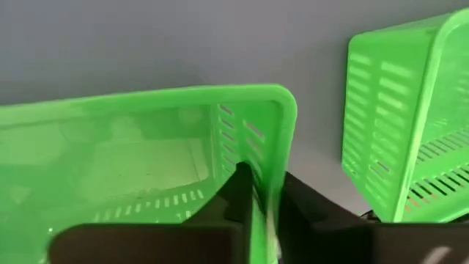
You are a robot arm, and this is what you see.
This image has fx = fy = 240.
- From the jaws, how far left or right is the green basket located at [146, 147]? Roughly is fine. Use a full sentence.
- In the left-right direction, the green basket located at [146, 147] is displaced from the claw by 6 centimeters left.
